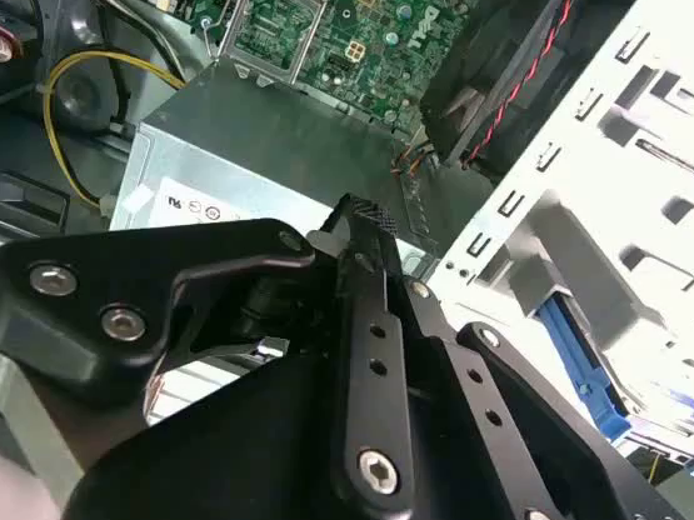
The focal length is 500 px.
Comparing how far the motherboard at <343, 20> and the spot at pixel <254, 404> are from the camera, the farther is the motherboard at <343, 20>.
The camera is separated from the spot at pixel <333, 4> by 0.30 metres.
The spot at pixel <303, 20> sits 0.30 metres from the camera.
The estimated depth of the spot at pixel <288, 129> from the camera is 0.27 metres.
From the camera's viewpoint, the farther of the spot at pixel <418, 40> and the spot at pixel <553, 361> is the spot at pixel <553, 361>.
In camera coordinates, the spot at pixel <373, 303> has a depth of 0.10 metres.
